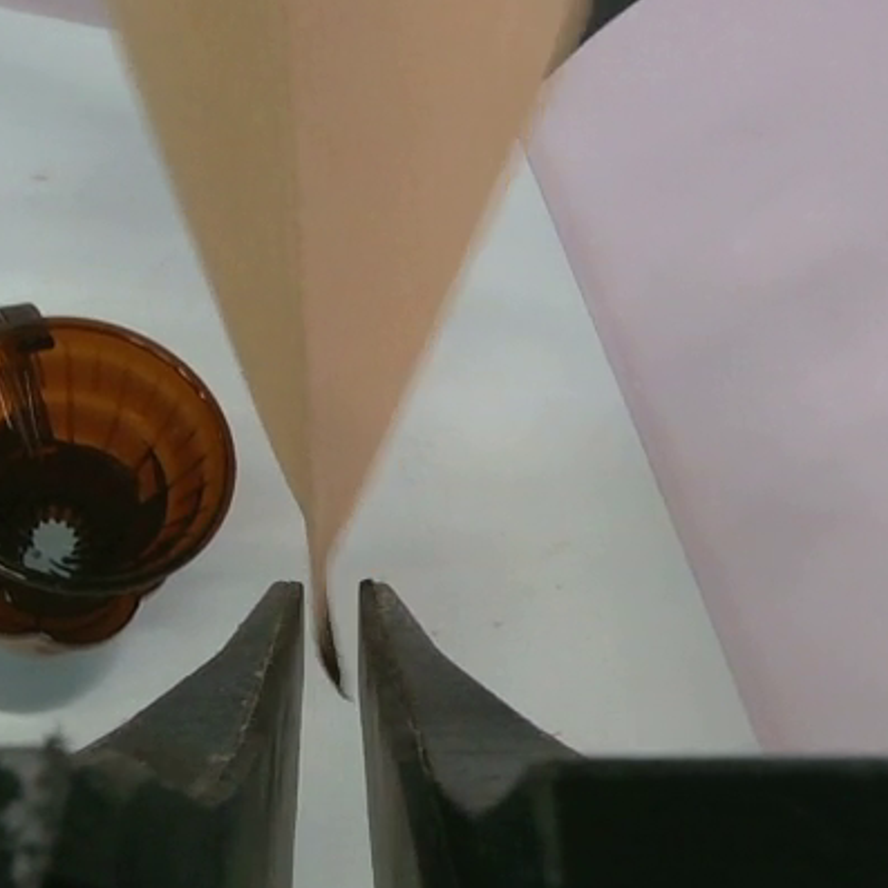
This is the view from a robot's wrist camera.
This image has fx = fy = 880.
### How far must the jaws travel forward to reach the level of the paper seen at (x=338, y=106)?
0.049 m

